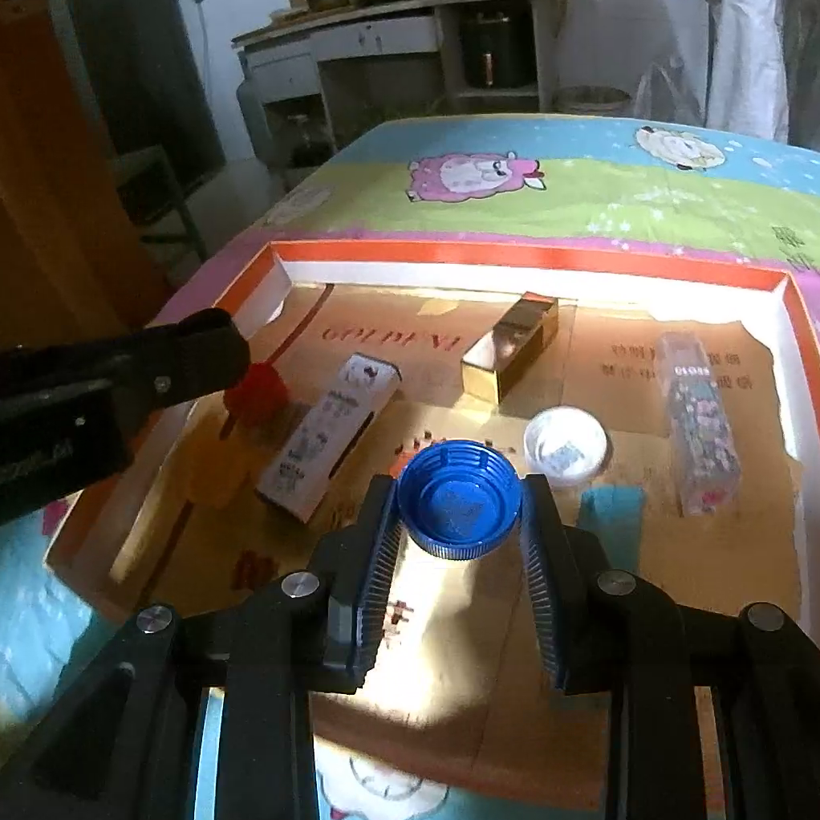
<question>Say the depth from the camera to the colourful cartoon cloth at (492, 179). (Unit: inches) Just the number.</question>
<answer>15.2</answer>
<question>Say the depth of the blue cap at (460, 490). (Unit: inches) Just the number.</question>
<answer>4.9</answer>
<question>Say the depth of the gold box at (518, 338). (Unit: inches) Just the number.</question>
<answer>8.4</answer>
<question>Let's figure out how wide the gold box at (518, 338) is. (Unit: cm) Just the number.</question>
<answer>2.3</answer>
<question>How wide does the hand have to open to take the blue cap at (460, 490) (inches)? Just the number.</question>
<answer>1.2</answer>
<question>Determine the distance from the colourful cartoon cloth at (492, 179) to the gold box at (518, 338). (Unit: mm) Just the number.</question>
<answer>220</answer>
